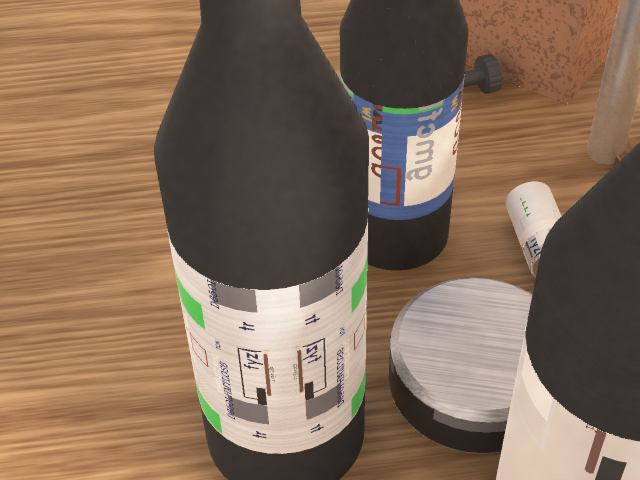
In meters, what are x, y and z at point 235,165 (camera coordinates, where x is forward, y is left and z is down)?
(0.345, 0.027, -0.024)

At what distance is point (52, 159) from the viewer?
2.122ft

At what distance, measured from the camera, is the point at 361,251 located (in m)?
0.399

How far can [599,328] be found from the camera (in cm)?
31.2

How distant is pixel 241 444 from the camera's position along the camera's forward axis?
46.2cm

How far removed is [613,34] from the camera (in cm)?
57.6

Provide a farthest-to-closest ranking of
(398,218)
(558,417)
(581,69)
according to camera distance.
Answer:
(581,69) → (398,218) → (558,417)

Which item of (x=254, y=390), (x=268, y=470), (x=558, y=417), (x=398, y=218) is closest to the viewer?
(x=558, y=417)

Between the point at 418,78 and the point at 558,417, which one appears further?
the point at 418,78

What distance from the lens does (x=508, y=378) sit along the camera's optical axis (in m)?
0.490

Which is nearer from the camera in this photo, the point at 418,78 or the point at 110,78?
the point at 418,78

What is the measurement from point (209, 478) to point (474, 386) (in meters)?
0.130

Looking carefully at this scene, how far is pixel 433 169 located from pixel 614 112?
13.7 cm

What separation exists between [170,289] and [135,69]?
0.632 feet

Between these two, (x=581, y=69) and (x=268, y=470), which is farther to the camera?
(x=581, y=69)

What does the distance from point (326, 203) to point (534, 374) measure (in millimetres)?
89

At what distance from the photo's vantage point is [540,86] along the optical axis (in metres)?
0.672

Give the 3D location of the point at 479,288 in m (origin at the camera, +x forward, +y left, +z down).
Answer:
(0.526, -0.078, 0.024)

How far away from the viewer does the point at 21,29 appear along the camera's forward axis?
0.736 m

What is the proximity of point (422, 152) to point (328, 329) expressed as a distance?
0.142 metres

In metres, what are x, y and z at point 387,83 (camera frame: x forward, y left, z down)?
(0.487, -0.031, -0.071)

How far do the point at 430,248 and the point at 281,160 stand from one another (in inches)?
9.62

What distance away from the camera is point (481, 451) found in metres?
0.497
